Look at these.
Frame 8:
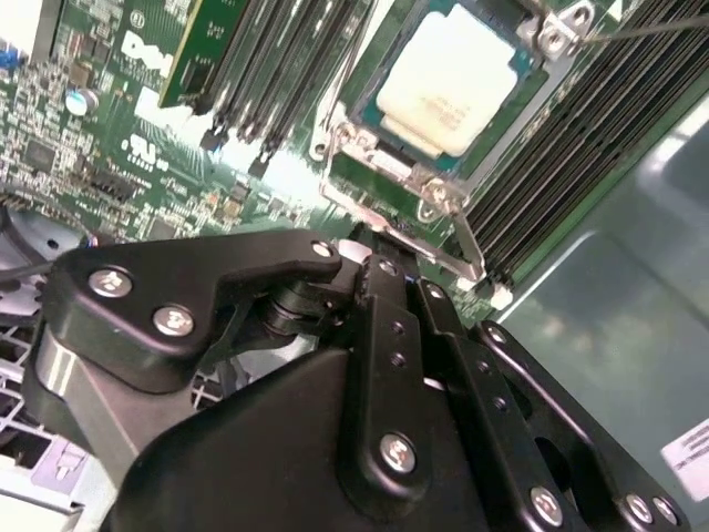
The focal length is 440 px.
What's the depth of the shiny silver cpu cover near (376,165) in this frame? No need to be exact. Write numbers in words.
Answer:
Nineteen centimetres.
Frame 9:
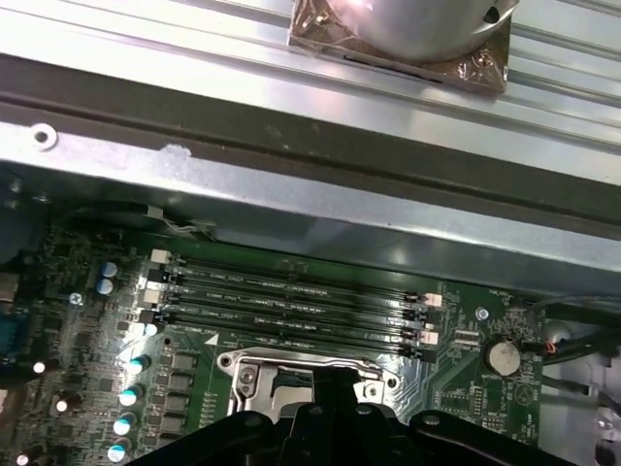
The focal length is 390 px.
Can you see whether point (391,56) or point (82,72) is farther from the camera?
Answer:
Point (391,56).
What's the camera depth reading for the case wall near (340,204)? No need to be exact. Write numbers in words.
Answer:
Seven centimetres.
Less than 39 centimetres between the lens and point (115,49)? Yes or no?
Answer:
Yes.
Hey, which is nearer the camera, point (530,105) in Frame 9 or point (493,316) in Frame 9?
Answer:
Point (493,316) in Frame 9.
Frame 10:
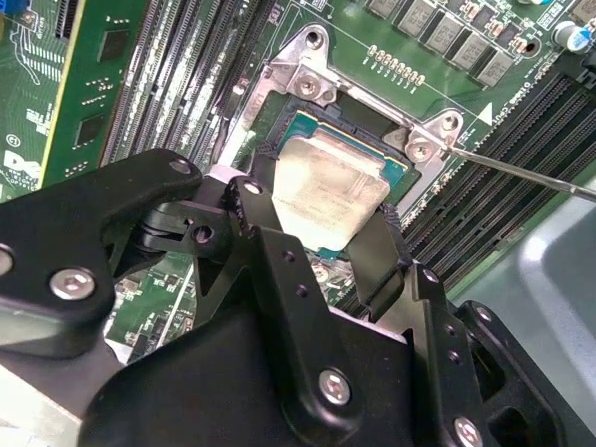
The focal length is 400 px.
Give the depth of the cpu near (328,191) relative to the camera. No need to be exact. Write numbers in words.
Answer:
Fourteen centimetres.
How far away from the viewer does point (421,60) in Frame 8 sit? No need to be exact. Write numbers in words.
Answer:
Sixteen centimetres.
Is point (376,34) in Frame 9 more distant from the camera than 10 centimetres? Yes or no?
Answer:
Yes.
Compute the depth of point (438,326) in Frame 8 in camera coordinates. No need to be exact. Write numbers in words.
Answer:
Eleven centimetres.
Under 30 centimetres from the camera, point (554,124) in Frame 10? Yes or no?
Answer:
Yes.
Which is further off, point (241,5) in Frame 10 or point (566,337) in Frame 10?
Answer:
Point (566,337) in Frame 10.
